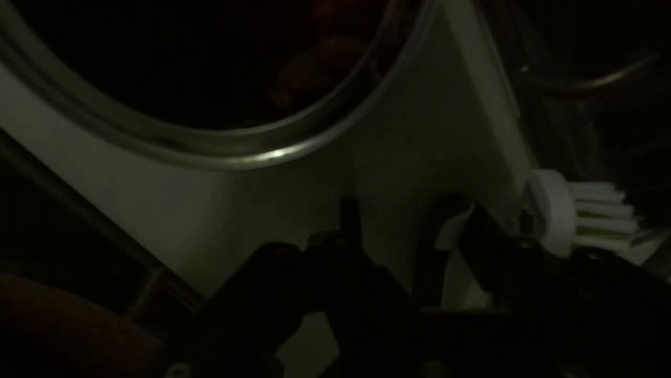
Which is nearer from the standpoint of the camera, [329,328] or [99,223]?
[329,328]

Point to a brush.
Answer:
(558, 215)

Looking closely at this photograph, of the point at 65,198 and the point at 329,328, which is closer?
the point at 329,328

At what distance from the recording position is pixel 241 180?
0.539 ft

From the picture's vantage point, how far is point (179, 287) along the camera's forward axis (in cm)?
18.8

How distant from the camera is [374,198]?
0.170 m

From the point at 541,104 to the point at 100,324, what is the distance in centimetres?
18.9

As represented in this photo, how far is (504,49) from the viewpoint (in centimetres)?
13.8

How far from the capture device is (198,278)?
0.626 feet

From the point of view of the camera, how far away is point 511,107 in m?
0.150

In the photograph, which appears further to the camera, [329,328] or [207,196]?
[207,196]

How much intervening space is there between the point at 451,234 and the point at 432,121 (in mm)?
45

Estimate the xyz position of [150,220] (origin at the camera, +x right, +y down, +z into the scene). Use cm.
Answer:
(-8.4, 1.3, 17.2)

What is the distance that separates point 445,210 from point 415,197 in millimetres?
19

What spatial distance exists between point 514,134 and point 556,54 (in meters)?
0.032

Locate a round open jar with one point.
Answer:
(246, 157)

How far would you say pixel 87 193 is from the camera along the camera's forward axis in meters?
0.162

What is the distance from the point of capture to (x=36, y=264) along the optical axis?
0.569ft

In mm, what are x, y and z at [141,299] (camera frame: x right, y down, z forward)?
(-94, 52, 185)
